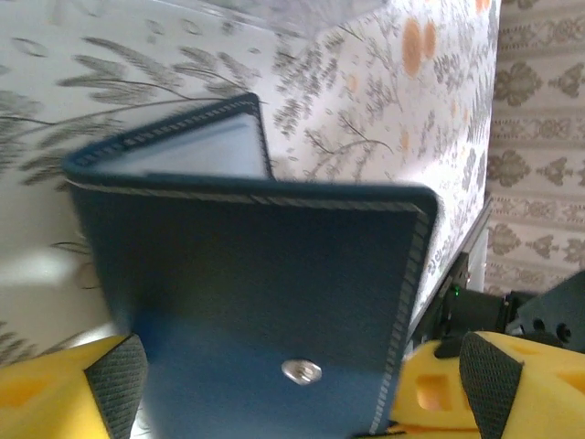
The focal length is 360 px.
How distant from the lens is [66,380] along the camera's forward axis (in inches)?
2.63

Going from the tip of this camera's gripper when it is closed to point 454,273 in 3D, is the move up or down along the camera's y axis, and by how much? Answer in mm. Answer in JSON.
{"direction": "down", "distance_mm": 35}

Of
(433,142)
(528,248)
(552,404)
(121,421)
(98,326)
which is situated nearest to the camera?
(552,404)

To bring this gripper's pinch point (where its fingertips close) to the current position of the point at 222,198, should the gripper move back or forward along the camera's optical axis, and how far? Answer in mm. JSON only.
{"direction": "back", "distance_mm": 22}

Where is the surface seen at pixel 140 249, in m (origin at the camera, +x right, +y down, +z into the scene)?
(-0.036, 0.007, 0.082)

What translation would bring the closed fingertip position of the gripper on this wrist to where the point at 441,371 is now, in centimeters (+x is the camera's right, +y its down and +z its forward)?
(4.5, 1.4, 1.9)

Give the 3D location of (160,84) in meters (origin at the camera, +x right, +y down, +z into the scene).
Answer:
(-0.041, -0.041, 0.108)

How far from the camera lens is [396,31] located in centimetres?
23.5

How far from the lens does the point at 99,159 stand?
0.09m

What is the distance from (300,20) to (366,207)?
123 mm

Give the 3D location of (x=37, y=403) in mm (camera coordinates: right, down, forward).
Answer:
(-44, 31, 60)

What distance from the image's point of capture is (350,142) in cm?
20.6

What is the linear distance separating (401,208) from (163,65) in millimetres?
85

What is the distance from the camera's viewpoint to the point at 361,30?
19.9cm

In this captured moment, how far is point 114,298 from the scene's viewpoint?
93 millimetres

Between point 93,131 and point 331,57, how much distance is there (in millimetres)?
125

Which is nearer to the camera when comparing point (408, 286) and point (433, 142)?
point (408, 286)

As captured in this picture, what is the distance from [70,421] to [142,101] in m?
0.08

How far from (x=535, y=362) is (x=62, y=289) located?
0.11 m

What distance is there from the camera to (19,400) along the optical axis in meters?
0.07

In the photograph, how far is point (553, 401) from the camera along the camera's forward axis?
0.198 feet

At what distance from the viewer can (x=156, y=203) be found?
75 millimetres

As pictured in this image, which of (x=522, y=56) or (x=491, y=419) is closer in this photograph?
(x=491, y=419)

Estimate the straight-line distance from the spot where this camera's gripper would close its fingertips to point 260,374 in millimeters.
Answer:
15

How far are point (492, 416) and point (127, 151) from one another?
0.11 meters

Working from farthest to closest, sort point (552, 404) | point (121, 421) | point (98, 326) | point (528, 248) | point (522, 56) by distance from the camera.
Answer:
point (528, 248)
point (522, 56)
point (98, 326)
point (121, 421)
point (552, 404)
